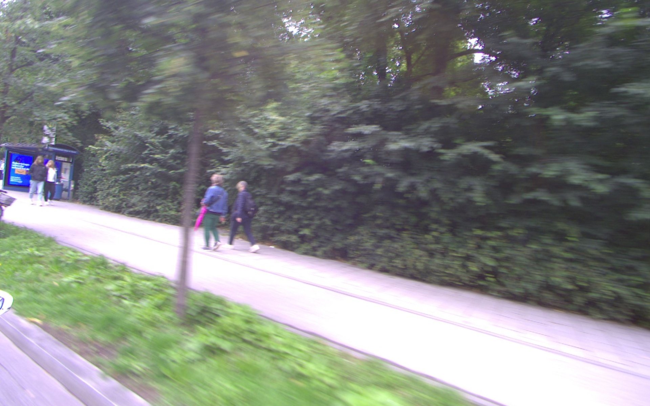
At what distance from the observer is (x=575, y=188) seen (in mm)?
5969

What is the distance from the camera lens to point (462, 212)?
6885 mm

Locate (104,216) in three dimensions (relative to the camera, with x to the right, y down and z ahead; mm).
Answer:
(-7659, 126, 11521)

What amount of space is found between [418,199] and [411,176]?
1366 millimetres

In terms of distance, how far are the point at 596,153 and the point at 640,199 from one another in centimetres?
98

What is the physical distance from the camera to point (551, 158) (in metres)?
5.63

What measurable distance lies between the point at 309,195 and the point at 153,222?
20.6 ft

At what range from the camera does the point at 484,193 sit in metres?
6.01

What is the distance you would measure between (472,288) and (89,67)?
6951 mm

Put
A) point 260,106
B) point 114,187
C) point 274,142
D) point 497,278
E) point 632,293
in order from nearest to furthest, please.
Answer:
1. point 260,106
2. point 632,293
3. point 497,278
4. point 274,142
5. point 114,187

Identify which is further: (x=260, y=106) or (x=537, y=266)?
(x=537, y=266)

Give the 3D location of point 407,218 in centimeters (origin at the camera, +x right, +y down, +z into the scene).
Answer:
(178, 13, 738)

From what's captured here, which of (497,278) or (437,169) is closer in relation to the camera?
(437,169)

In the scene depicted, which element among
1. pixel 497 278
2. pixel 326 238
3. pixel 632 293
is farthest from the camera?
pixel 326 238

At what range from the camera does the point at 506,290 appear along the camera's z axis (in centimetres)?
632

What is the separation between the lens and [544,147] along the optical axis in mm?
6156

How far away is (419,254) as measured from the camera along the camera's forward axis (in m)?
6.97

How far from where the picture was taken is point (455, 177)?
651cm

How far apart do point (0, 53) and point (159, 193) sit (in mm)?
6757

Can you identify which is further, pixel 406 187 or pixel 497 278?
pixel 497 278

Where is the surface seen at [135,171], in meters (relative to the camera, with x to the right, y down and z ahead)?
(-6.85, -1.40, 11.99)

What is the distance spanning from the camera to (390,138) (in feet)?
22.6

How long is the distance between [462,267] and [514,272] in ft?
3.03
